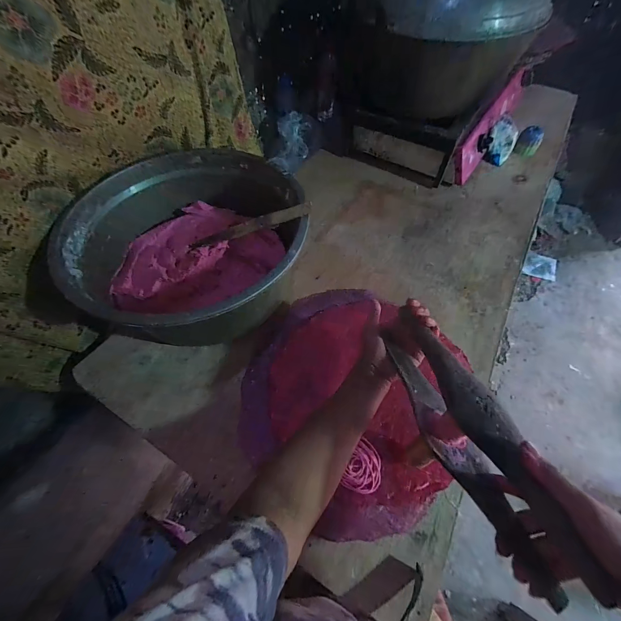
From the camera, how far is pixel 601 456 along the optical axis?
4.373 ft

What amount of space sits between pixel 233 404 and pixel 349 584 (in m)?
0.288

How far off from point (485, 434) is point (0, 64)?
0.670m

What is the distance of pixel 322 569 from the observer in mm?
388

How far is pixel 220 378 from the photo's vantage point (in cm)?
52.1

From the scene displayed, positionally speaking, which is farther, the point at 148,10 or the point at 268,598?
the point at 148,10

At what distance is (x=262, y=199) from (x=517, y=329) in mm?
1679

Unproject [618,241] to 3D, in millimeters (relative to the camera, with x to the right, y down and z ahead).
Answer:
(2027, -452, 1926)

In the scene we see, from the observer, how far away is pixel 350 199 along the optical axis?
0.798m

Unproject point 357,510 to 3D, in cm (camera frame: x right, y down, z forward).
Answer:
(6.4, 27.5, 40.3)

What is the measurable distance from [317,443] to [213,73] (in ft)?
2.458

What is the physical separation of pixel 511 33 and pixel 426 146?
0.790 feet

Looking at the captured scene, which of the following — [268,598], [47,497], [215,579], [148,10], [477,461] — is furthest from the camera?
[47,497]

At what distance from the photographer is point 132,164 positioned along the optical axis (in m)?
0.573

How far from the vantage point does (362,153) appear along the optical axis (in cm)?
87.7

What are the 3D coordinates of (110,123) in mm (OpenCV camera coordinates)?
(-334, -311, 489)

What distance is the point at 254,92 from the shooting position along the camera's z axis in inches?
34.38

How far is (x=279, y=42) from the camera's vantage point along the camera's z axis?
2.829 feet

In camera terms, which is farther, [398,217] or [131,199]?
[398,217]

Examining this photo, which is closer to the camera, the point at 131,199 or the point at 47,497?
the point at 131,199

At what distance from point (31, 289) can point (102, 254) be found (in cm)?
13.6

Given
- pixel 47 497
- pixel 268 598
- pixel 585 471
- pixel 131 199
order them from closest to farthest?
pixel 268 598, pixel 131 199, pixel 47 497, pixel 585 471

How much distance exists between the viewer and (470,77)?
0.620 meters
